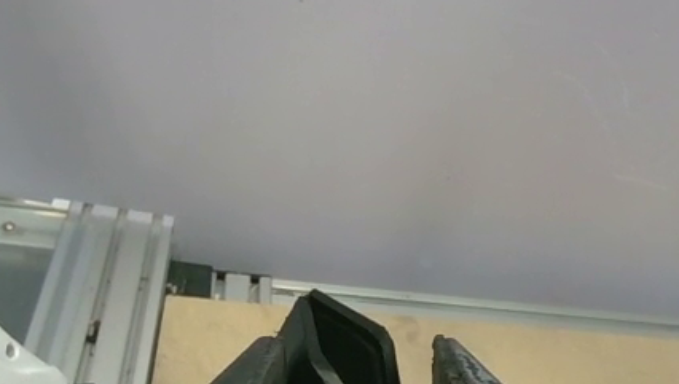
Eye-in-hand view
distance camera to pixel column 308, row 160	23in.
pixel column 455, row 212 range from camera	24in.
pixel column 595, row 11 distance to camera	20in.
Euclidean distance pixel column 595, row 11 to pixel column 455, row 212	8in.
